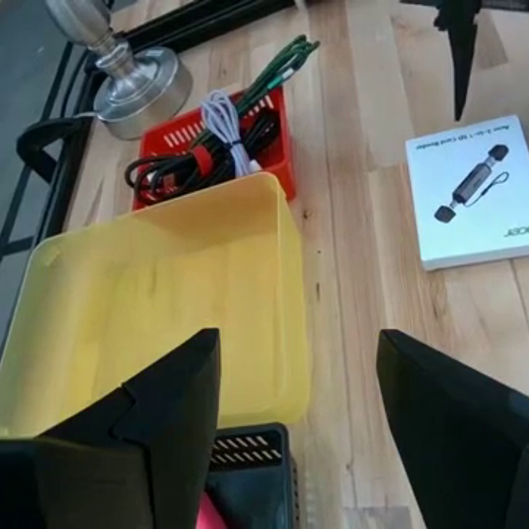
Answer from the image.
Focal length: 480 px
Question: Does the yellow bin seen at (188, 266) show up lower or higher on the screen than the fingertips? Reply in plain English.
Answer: The yellow bin seen at (188, 266) is higher in the picture.

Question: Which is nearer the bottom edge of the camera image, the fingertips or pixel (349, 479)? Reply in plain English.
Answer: Pixel (349, 479) is nearer the bottom of the camera image than the fingertips.

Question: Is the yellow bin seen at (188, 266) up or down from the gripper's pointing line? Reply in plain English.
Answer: For pointing at the yellow bin seen at (188, 266), the required vertical shift in the gripper's frame is down.

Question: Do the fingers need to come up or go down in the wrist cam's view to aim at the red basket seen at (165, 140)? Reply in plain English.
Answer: In the camera picture, the jaws need to travel toward the red basket by going up.

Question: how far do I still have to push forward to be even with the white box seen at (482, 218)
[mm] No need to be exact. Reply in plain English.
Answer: The axial distance from the jaws to the white box seen at (482, 218) is 227 mm.

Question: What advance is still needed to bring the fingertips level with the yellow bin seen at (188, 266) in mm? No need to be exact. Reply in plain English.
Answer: Measured along the approach axis, the fingertips are short of the yellow bin by 325 mm.

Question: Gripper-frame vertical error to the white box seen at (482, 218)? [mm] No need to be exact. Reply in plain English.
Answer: The gripper's vertical error to the white box seen at (482, 218), expressed in its own frame, is 24 mm down.

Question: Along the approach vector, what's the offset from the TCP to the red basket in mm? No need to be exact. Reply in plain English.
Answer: Along the tool axis, the red basket sits beyond the tool tip by 408 mm.

